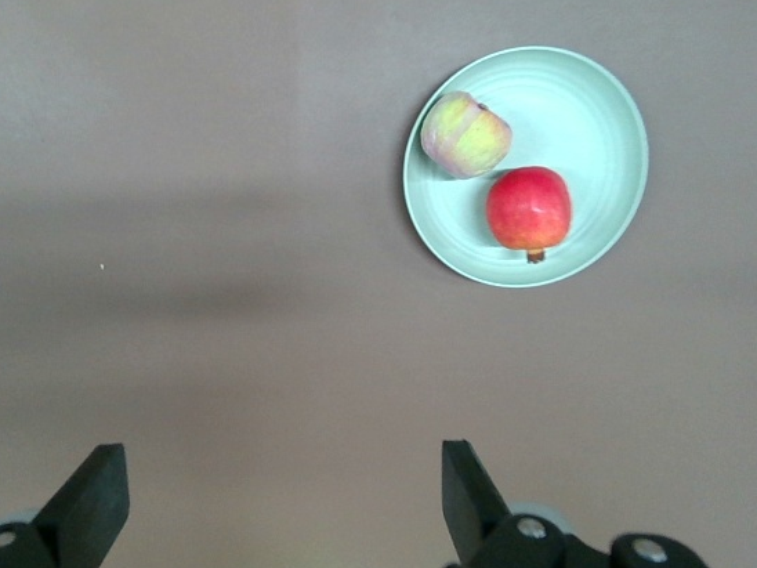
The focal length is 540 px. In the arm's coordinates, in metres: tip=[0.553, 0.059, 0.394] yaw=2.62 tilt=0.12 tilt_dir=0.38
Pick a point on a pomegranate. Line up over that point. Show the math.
Pomegranate: pixel (529, 201)
Spot straight below the gripper: (332, 235)
Gap right in the picture ≈ 0.174 m
Gap up in the picture ≈ 0.042 m
Picture right, in the arm's axes = (cos(yaw), sin(yaw)) = (cos(2.62), sin(2.62)) = (-0.867, 0.498)
Picture up, in the arm's axes = (-sin(yaw), cos(yaw)) = (-0.498, -0.867)
Move = gap right × picture right + gap up × picture up = 0.174 × (-0.867, 0.498) + 0.042 × (-0.498, -0.867) = (-0.172, 0.050) m
Goal = tip + move = (0.553, 0.059) + (-0.172, 0.050) = (0.381, 0.109) m
Length of the move = √((-0.172)² + 0.050²) = 0.179 m
Lined up already (within 0.02 m)? 0.179 ≥ 0.02, so no
